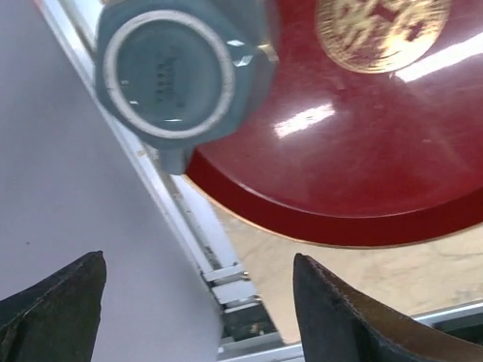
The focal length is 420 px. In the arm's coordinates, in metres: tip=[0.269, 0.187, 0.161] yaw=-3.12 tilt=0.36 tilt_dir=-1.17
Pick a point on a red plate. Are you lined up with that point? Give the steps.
Red plate: at (446, 100)
Spot straight below the gripper: (238, 124)
Offset right in the image ~ 0.128 m
Offset up in the image ~ 0.023 m
Image right, in the arm's axes = (cos(yaw), sin(yaw)) = (cos(-3.12), sin(-3.12)) = (-1.000, -0.022)
Image up, in the arm's axes = (-sin(yaw), cos(yaw)) = (0.022, -1.000)
Move = offset right * image right + offset up * image up = 0.128 * (-1.000, -0.022) + 0.023 * (0.022, -1.000) = (-0.127, -0.026) m
Goal = tip + move = (0.269, 0.187) + (-0.127, -0.026) = (0.142, 0.161) m
Length of the move = sqrt((-0.127)**2 + (-0.026)**2) = 0.130 m
Lined up (within 0.02 m)? 0.130 >= 0.02, so no
